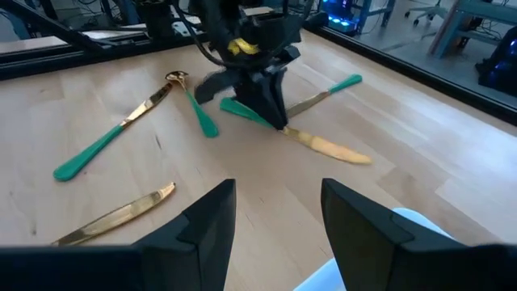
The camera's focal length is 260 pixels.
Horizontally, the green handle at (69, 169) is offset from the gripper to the left.
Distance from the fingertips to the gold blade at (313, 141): 260 millimeters.
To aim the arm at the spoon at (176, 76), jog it 154 millimeters to the left and 8 millimeters up.
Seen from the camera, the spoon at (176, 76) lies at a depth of 456 millimeters.
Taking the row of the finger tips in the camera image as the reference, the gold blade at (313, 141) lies above it.
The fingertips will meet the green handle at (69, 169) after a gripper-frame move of 230 millimeters to the left, 76 millimeters down and 176 millimeters forward.
